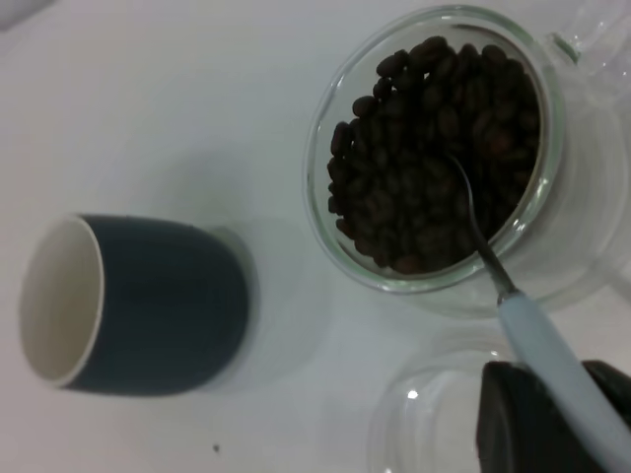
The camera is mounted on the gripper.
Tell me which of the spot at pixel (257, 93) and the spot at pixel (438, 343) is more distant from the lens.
The spot at pixel (257, 93) is deeper.
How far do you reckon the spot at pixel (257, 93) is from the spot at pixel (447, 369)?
Close to 19.1 centimetres.
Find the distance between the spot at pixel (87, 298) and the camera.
Depth: 30.7 centimetres.
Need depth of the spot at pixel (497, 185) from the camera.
17.5 centimetres.
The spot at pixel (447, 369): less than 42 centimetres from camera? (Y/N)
Y
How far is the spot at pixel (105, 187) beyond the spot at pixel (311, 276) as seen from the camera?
It's 13.3 centimetres farther away.
